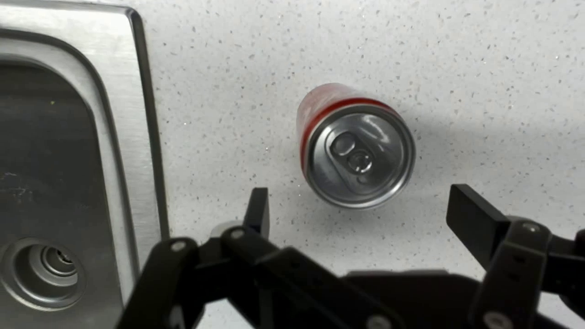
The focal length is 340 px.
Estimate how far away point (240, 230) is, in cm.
11.7
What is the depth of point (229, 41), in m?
0.252
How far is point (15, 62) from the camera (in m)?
0.264
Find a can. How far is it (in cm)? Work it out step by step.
Position in the image: (356, 140)
Edge pixels: (299, 151), (413, 138)
Span in pixels = sqrt((413 - 299)**2 + (151 - 138)**2) = 115 px
Actual span ~ 5.6 cm
Depth = focal length * actual span / span in pixels = 340 * 5.6 / 115 = 16.6 cm
